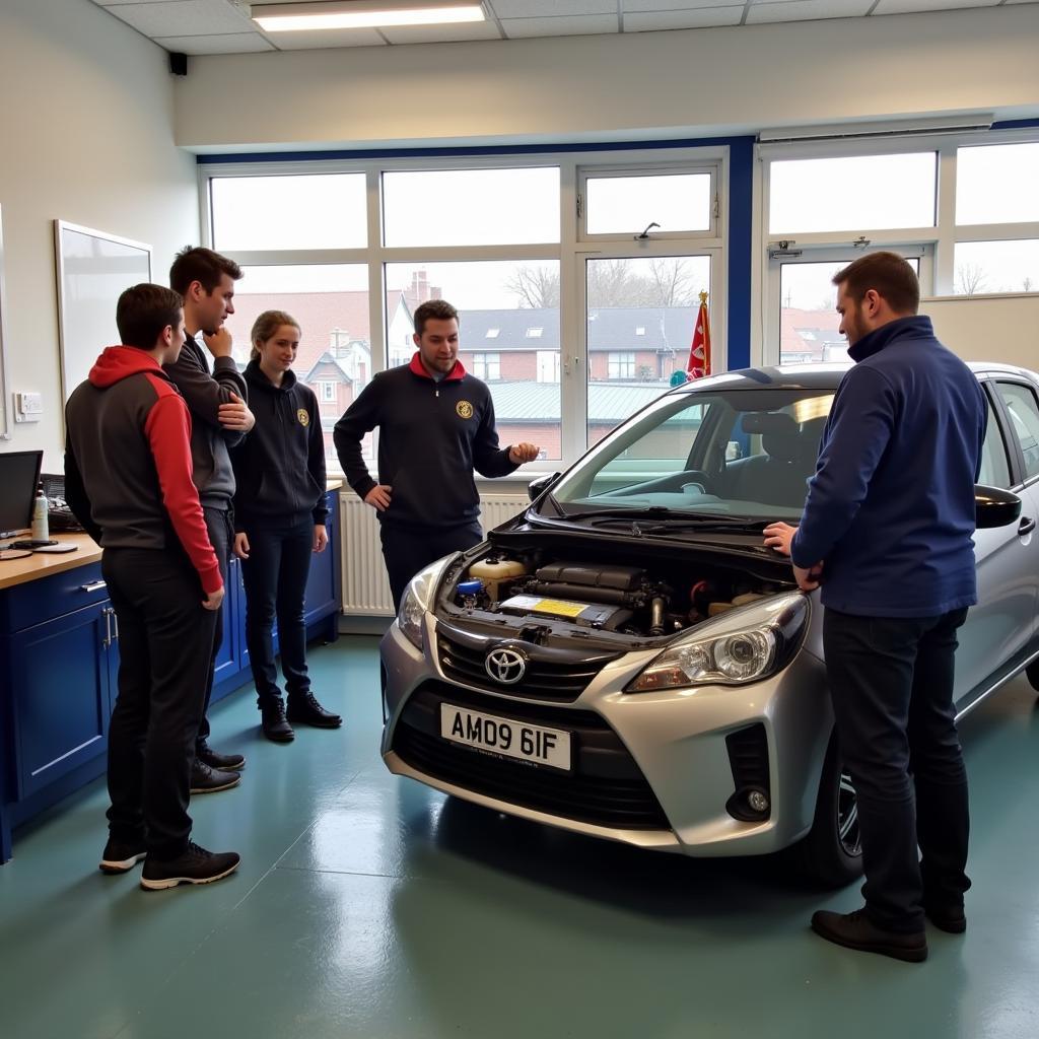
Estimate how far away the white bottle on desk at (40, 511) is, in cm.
320.5
